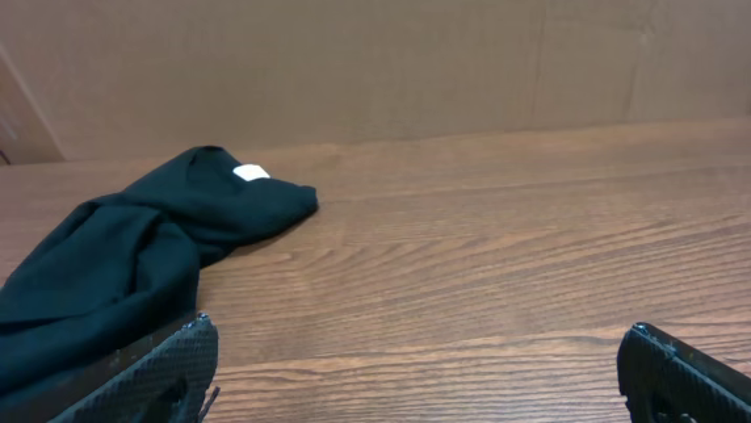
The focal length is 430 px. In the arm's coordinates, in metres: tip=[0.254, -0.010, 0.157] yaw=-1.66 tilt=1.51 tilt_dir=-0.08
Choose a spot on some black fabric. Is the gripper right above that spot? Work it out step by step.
Black fabric: pixel (103, 284)
Going straight down, the gripper lands: below the image
Gap right in the image ≈ -0.254 m
Gap up in the image ≈ 0.183 m
Image right, in the arm's axes = (cos(yaw), sin(yaw)) = (cos(-1.66), sin(-1.66)) = (-0.089, -0.996)
Image up, in the arm's axes = (-sin(yaw), cos(yaw)) = (0.996, -0.089)
Move = gap right · image right + gap up · image up = -0.254 · (-0.089, -0.996) + 0.183 · (0.996, -0.089) = (0.205, 0.237) m
New position = tip + move = (0.254, -0.010) + (0.205, 0.237) = (0.459, 0.227) m
Distance to move = √(0.205² + 0.237²) = 0.313 m
Lined up (within 0.02 m)? 0.313 ≥ 0.02, so no
